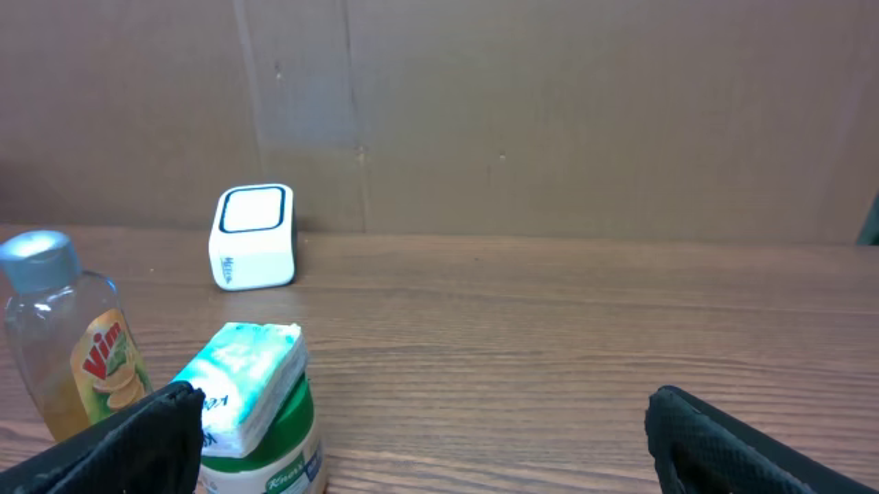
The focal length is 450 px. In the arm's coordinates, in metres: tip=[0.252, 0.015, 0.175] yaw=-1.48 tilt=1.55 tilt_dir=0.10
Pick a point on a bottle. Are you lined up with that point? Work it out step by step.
Bottle: at (72, 342)
Where the gripper would land if lowered straight down: below the image
Offset right in the image ≈ -0.210 m
Offset up in the image ≈ 0.131 m
Image right, in the arm's axes = (cos(yaw), sin(yaw)) = (cos(-1.48), sin(-1.48)) = (0.091, -0.996)
Image up, in the arm's axes = (-sin(yaw), cos(yaw)) = (0.996, 0.091)
Move = offset right × image right + offset up × image up = -0.210 × (0.091, -0.996) + 0.131 × (0.996, 0.091) = (0.111, 0.221) m
New position = tip + move = (0.252, 0.015) + (0.111, 0.221) = (0.363, 0.236) m
Length of the move = √(0.111² + 0.221²) = 0.247 m
Lined up (within 0.02 m)? 0.247 ≥ 0.02, so no
